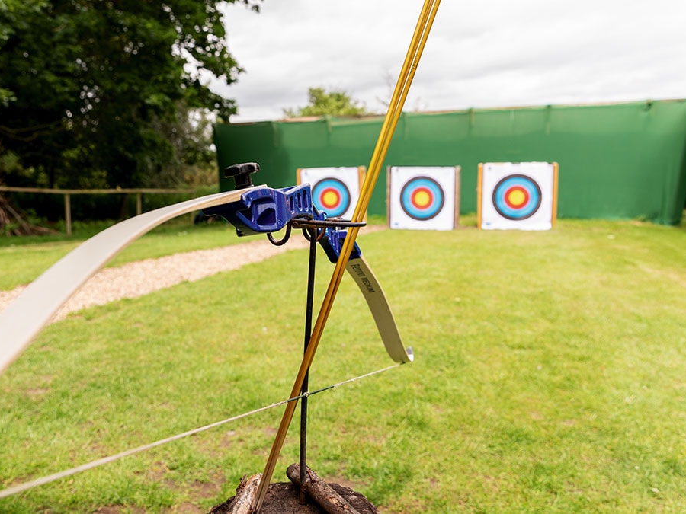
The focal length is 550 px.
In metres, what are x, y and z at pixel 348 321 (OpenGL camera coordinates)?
(0.03, -0.35, -2.98)

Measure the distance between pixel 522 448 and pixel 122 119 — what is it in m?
7.19

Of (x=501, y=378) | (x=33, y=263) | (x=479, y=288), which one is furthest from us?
(x=33, y=263)

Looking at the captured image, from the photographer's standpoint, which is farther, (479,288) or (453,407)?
(479,288)

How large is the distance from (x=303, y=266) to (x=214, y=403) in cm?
252

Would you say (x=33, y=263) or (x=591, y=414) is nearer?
(x=591, y=414)

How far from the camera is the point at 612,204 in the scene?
783 centimetres

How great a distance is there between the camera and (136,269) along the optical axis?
4373mm

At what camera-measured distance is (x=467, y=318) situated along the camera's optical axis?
301 centimetres

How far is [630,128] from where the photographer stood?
7686 millimetres

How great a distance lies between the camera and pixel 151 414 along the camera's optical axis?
74.7 inches

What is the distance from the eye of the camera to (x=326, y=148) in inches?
327

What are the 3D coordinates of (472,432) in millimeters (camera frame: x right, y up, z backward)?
(413, -568, -1816)

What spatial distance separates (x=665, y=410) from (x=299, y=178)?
5365 millimetres

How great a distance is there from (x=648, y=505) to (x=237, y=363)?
1.54 meters

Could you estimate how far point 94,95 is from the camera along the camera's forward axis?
737 centimetres

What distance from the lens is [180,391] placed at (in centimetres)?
208

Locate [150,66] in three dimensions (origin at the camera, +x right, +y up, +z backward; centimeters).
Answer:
(-246, 243, -686)

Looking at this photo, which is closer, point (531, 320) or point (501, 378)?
point (501, 378)

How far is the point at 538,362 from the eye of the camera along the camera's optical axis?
7.87 feet

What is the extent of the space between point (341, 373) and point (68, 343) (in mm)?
1393

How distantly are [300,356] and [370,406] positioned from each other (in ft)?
1.84

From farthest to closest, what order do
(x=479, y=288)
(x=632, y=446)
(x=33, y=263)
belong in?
(x=33, y=263) > (x=479, y=288) > (x=632, y=446)
